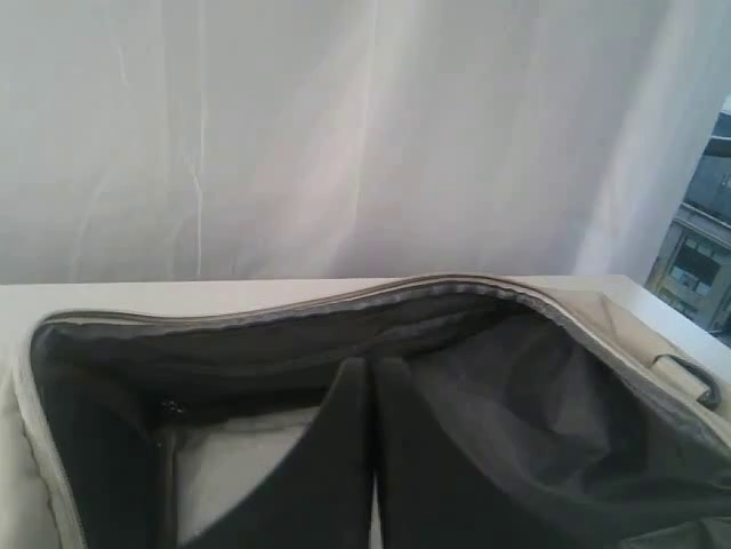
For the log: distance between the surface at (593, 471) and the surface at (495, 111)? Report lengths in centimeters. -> It's about 56.6 cm.
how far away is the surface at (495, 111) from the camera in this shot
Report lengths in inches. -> 32.2 in or so.
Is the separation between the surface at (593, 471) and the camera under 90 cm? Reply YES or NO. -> YES
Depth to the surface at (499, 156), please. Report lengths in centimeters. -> Roughly 85.4 cm from the viewpoint.
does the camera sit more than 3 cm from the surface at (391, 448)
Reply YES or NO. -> YES
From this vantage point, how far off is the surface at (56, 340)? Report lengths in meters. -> Maybe 0.289 m.
